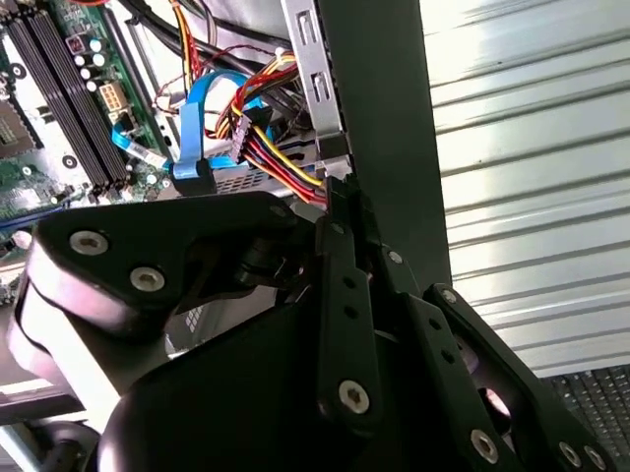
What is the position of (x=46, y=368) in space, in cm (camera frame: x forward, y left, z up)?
(8.4, 5.8, -2.9)

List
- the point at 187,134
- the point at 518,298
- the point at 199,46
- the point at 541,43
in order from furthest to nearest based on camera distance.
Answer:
the point at 518,298
the point at 541,43
the point at 199,46
the point at 187,134

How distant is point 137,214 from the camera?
85 mm

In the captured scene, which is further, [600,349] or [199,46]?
[600,349]

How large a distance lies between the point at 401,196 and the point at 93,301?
0.449 ft

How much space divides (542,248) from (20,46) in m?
0.48

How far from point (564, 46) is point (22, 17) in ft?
1.32

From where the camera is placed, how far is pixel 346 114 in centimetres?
15.9

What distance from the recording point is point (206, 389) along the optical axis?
6.3cm

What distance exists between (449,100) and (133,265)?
1.017 feet

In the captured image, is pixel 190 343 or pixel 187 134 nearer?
pixel 187 134

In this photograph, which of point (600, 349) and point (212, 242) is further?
point (600, 349)

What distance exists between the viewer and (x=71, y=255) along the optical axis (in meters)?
0.07

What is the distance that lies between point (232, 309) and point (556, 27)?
12.82 inches

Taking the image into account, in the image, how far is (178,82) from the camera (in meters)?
0.31

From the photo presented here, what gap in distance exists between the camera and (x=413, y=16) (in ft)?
0.46

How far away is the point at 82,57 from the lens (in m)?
0.28

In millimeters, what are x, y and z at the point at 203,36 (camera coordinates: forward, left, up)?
(287, 82, 147)

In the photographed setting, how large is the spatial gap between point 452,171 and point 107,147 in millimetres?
296

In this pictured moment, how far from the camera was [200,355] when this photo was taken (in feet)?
0.23

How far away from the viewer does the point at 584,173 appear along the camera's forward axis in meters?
0.35

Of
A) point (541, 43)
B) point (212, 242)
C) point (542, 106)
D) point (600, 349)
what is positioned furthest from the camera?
point (600, 349)

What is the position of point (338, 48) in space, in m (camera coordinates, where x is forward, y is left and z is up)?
(0.147, -0.009, 0.071)
